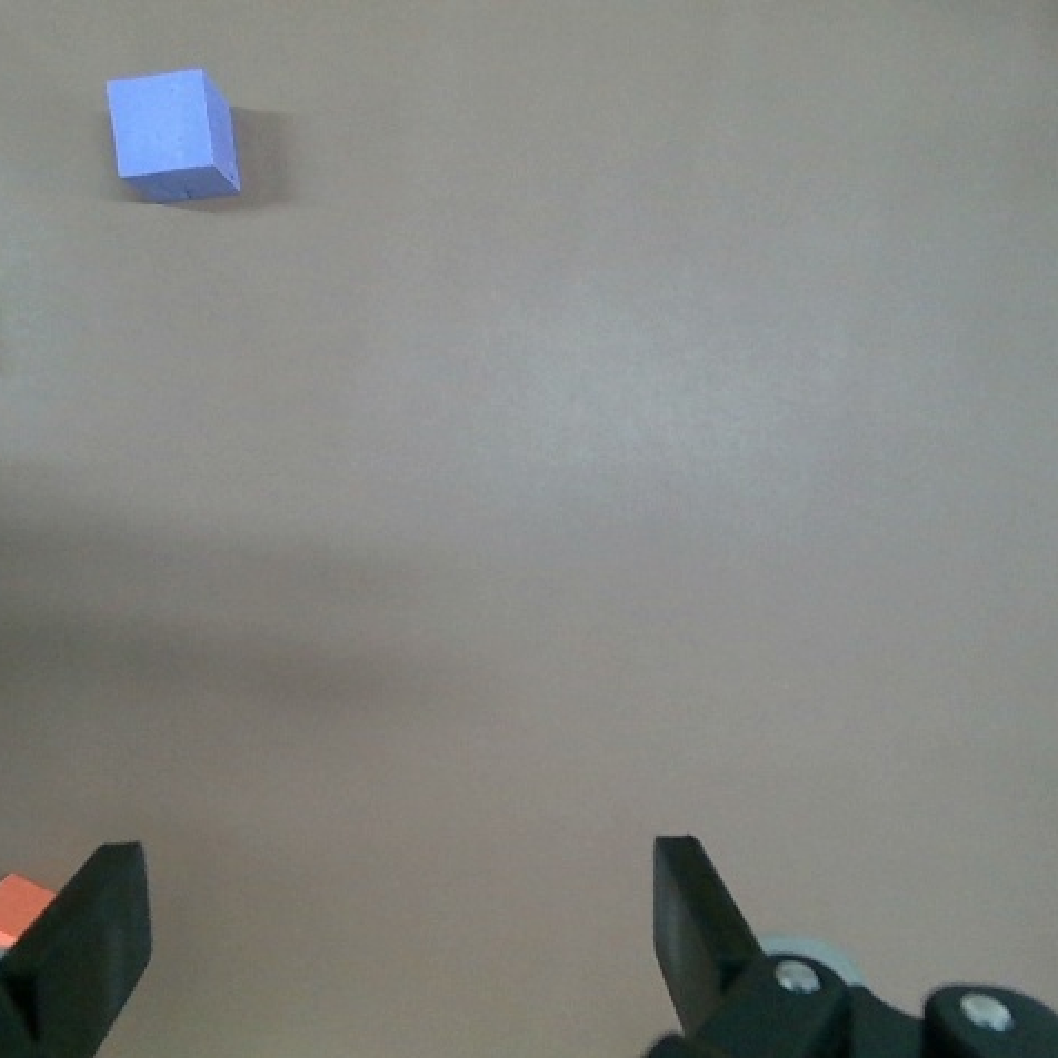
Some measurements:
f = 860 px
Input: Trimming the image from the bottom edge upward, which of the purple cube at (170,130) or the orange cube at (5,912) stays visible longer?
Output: the purple cube
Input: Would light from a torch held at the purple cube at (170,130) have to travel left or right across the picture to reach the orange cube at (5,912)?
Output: left
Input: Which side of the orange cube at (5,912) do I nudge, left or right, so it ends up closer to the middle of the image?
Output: left
